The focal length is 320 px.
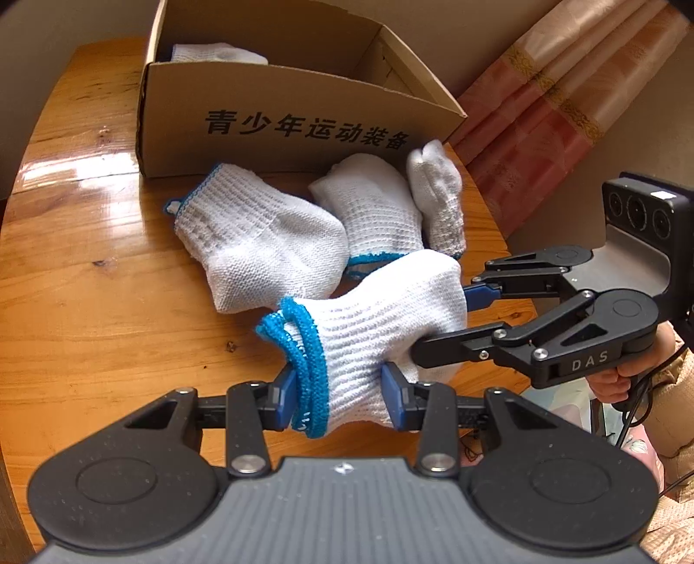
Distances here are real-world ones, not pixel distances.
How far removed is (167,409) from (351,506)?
65mm

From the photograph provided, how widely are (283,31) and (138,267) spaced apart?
1.118ft

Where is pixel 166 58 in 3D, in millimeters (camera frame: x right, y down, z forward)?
(-215, -284, 272)

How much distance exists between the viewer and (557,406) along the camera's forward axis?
0.603m

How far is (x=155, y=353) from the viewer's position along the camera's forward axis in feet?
0.586

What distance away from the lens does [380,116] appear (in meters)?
0.249

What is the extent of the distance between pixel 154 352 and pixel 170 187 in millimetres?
134

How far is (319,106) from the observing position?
0.221 meters

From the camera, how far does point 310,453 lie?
0.195 metres

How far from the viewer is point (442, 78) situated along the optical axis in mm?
749

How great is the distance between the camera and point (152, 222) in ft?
0.687

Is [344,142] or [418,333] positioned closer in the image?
[418,333]

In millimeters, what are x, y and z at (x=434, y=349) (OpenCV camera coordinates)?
(47, 30, 160)

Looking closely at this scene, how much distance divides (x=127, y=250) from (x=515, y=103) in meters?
0.971

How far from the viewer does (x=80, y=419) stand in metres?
0.137

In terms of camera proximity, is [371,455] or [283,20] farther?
[283,20]

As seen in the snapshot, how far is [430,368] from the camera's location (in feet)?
0.576

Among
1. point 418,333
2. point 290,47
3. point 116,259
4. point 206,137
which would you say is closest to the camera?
point 418,333

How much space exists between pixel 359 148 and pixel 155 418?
0.276 m

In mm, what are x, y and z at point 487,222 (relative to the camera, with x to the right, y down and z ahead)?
(201, -96, 412)

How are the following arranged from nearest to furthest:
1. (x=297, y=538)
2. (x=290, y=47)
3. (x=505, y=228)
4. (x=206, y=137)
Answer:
(x=297, y=538), (x=206, y=137), (x=290, y=47), (x=505, y=228)

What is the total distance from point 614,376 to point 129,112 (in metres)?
0.464

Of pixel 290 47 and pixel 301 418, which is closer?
pixel 301 418
